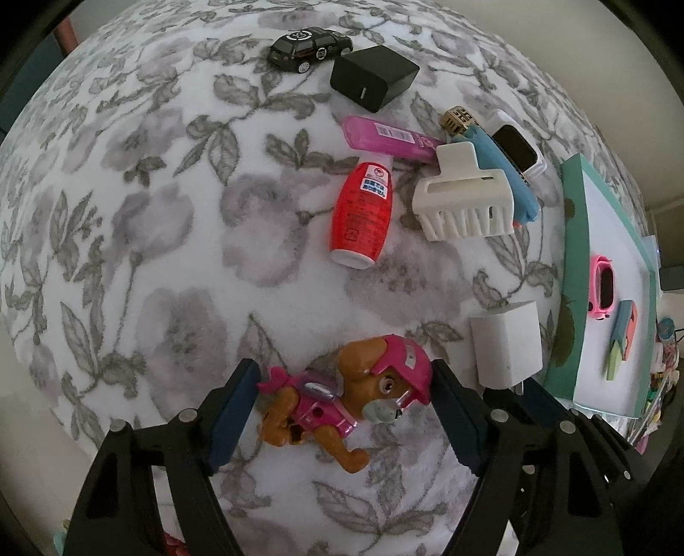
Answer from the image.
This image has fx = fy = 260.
Jaw opening for the red bottle seen at (x=362, y=210) in cm? Reply in plain English.
2.8 centimetres
For this image, determine the depth of the floral cloth seen at (x=128, y=214). I need it in cm. Reply in plain English.
It's roughly 11.5 centimetres from the lens.
What is the direct line distance between the red bottle seen at (x=362, y=210) and the floral cloth seen at (x=128, y=214) in cm? Reply in plain English.
It comes to 13.9 centimetres.
